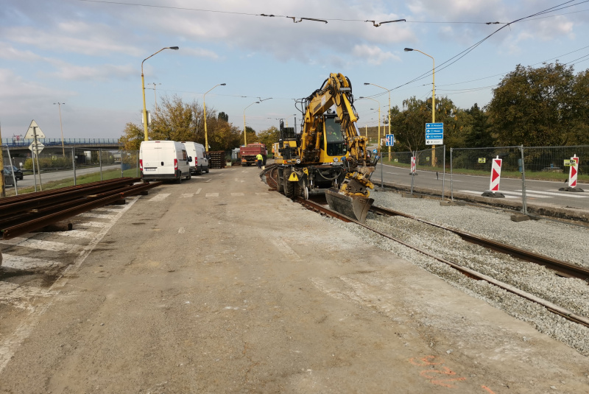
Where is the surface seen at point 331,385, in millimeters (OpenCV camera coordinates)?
(277, 1405, 3100)

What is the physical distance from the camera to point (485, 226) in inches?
380

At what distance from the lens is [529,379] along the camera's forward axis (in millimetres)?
3121

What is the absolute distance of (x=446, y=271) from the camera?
603 centimetres

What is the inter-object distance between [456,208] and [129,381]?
37.3 ft

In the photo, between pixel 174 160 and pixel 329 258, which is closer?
pixel 329 258

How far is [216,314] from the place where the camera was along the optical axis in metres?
4.52

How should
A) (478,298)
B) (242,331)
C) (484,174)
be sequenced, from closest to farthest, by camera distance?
(242,331)
(478,298)
(484,174)

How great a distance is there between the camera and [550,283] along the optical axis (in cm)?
543

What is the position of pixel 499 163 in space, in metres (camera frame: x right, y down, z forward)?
(6.09, -1.01, 12.36)

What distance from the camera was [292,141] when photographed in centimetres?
1595

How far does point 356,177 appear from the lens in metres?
10.2

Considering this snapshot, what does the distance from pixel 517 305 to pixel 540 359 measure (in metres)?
1.29

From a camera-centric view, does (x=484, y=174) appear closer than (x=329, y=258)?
No

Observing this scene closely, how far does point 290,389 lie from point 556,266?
5008mm

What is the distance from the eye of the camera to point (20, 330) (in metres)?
4.12

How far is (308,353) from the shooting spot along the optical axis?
11.8 feet

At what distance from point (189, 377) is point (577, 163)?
15708 mm

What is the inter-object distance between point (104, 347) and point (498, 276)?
5.00m

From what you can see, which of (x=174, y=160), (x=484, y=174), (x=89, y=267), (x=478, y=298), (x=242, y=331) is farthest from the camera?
(x=174, y=160)

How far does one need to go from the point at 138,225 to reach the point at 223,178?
60.4ft

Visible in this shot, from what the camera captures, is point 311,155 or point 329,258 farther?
point 311,155

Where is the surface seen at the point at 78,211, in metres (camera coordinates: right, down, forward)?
(-5.92, 0.40, 11.40)
